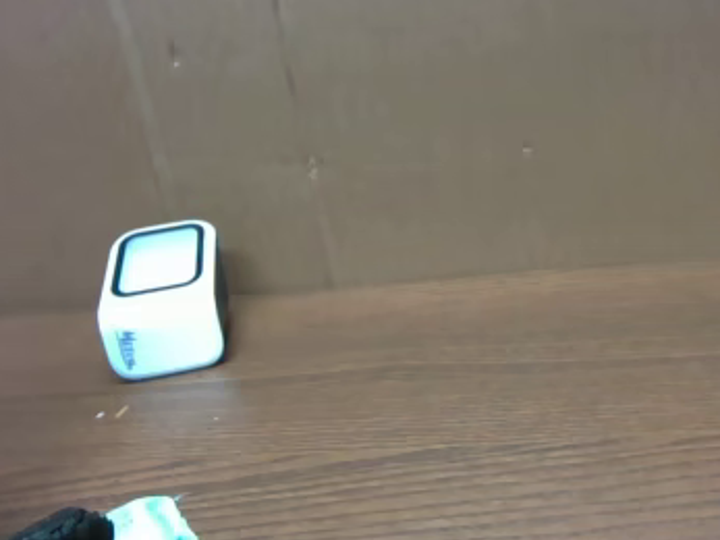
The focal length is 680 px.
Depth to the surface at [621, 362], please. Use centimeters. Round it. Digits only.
45

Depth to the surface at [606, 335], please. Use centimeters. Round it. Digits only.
49

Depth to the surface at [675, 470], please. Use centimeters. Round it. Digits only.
34

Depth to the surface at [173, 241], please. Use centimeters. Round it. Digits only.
59

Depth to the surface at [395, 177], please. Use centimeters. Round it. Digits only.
61

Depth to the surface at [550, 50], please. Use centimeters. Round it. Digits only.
54

